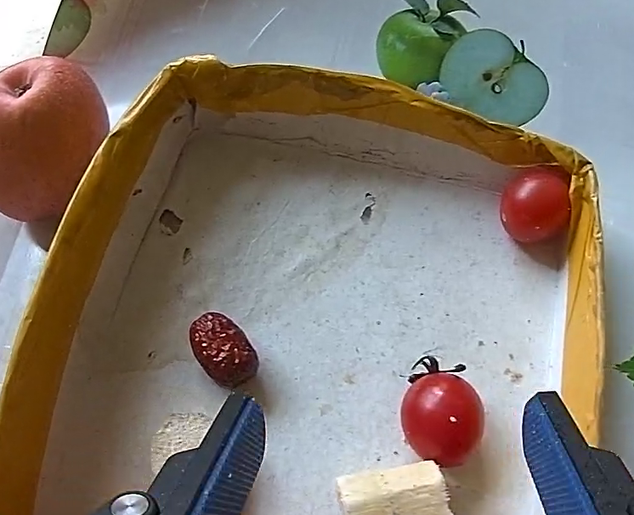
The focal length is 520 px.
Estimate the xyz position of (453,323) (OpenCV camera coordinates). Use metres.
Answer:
(0.054, 0.026, 0.203)

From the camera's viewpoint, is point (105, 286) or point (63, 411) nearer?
point (63, 411)

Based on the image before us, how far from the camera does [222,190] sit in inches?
8.97

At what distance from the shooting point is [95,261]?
0.621 ft

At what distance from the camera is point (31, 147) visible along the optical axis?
186mm

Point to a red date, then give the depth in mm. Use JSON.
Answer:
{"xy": [222, 348], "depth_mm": 184}

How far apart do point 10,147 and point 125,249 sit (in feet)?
0.22

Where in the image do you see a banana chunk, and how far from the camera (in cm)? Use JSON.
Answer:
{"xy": [394, 513], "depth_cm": 14.7}

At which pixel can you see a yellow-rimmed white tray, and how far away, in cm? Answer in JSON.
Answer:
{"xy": [588, 304], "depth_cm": 17.1}

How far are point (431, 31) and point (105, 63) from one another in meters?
0.18

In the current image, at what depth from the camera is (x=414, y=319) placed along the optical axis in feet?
0.67

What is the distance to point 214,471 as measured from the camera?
9.2cm

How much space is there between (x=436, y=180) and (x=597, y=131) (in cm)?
9.6

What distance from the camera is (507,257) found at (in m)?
0.21

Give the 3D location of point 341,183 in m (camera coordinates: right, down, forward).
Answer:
(0.010, -0.032, 0.228)

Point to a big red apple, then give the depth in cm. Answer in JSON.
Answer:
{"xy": [36, 133], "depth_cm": 18.6}

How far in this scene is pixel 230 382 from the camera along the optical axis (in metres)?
0.19

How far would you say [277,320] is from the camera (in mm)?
207

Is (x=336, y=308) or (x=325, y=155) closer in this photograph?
(x=336, y=308)

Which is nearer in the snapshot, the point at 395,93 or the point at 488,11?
the point at 395,93
